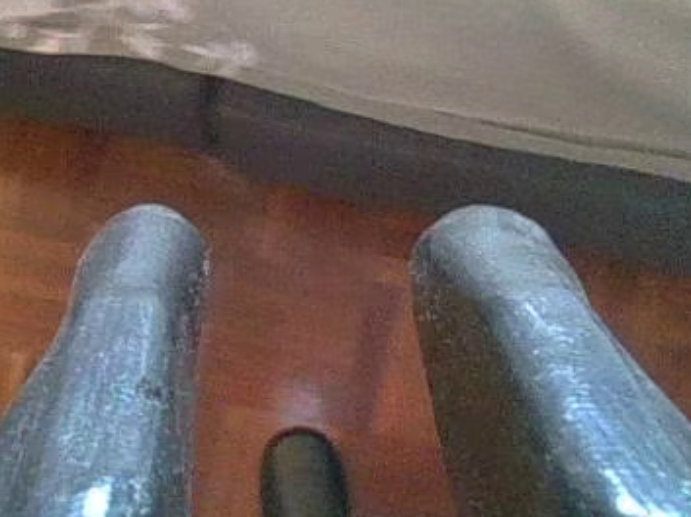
what is distance of the point at (x=470, y=514) to the camera
(Unit: inches) Just the number.
=> 3.4
How far does the point at (x=486, y=271) lie from the point of view of this shot, in inches? Just the number.
=> 3.3
From the camera's viewpoint, is the point at (x=222, y=453) closer in than the point at (x=513, y=241)?
=> No
Are the camera and the point at (x=521, y=38) separated by more than 20 in?
=> No
quick check: the point at (x=507, y=2) or the point at (x=357, y=93) closer to cam?
=> point at (x=507, y=2)
What is the distance between the point at (x=486, y=271) and the point at (x=222, y=453), measured point to point, in inches? Just the number.
=> 24.6
